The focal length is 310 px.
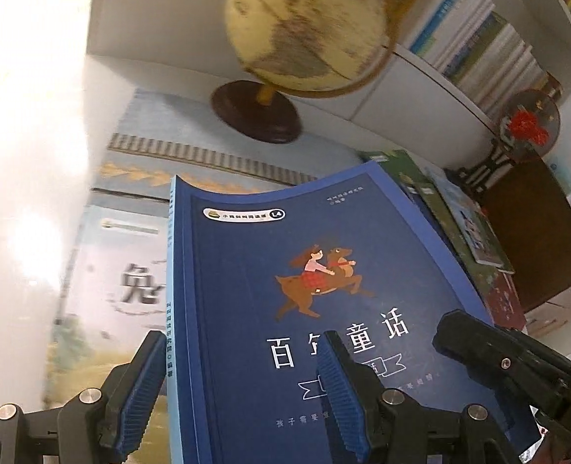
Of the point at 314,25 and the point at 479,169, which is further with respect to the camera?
the point at 479,169

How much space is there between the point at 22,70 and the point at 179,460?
21.37 inches

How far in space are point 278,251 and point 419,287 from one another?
8.6 cm

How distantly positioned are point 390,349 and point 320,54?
0.909 feet

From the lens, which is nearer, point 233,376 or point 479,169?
point 233,376

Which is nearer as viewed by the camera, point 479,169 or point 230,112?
point 230,112

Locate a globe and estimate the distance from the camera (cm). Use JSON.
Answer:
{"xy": [305, 21], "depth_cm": 24.8}

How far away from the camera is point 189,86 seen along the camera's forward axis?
41.3 centimetres

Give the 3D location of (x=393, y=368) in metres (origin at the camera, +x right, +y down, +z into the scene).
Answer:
(0.054, 0.064, 0.131)

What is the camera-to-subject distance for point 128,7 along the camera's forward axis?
328 millimetres

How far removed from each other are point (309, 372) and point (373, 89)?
0.543 meters

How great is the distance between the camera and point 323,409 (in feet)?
0.388

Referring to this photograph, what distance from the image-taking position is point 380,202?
0.209 m

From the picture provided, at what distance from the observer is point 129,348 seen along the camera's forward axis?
0.619 ft

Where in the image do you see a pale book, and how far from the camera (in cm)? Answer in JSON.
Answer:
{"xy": [116, 304], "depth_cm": 20.2}

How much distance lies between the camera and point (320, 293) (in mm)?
164

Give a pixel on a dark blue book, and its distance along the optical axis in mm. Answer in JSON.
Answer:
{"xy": [295, 324], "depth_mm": 148}

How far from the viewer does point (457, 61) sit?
51.9 centimetres

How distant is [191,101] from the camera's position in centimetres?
38.7

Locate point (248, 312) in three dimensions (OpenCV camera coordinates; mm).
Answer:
(-18, 40, 149)
